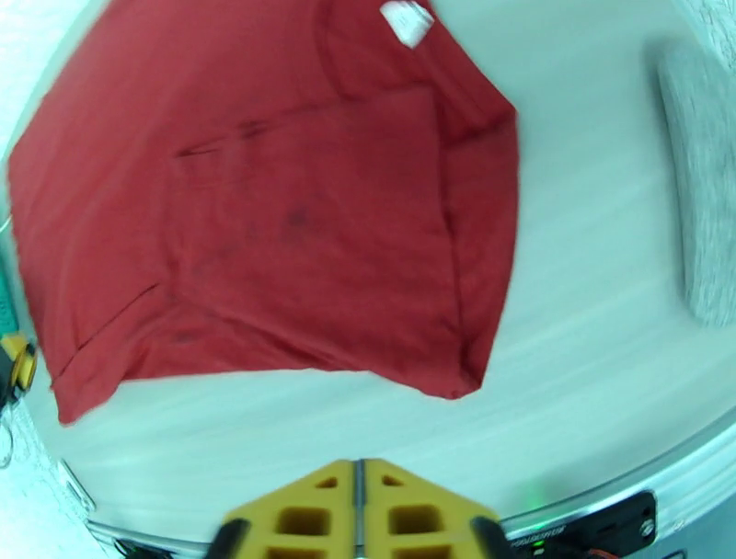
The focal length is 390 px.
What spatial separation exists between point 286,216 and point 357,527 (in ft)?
0.64

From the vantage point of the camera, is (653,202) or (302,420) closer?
(653,202)

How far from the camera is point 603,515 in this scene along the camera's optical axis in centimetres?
20.3

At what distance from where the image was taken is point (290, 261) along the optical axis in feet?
0.76

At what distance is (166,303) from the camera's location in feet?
0.90

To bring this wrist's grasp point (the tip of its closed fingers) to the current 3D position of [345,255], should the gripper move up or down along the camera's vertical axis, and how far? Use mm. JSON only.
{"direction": "up", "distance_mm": 65}

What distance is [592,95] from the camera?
166 mm

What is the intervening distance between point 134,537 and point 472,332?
2.069 feet

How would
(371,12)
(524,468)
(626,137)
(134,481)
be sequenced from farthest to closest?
(134,481) → (524,468) → (371,12) → (626,137)

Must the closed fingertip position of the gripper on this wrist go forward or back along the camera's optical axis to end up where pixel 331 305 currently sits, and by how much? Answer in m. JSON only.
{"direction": "forward", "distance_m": 0.136}

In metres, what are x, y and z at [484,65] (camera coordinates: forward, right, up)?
(0.183, 0.065, 0.122)

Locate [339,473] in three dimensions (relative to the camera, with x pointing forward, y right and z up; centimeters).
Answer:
(8.0, -0.6, -4.3)

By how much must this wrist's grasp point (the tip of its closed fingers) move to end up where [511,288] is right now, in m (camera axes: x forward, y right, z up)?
(0.112, 0.076, 0.047)

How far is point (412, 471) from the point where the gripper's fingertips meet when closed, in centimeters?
17.3

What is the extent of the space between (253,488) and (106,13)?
528 millimetres

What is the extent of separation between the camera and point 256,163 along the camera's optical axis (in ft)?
0.76

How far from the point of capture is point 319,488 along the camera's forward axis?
0.240 ft

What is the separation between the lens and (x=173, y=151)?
253mm

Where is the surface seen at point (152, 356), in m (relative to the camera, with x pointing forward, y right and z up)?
(0.295, -0.188, -0.063)

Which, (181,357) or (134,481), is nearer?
(181,357)

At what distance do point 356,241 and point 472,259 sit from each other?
0.07 metres

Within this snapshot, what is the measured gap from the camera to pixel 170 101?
248 millimetres

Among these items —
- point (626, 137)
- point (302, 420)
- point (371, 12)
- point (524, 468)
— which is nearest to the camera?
point (626, 137)

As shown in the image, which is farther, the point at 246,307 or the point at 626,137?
the point at 246,307

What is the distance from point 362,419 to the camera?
245mm

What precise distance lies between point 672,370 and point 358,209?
21.9 centimetres
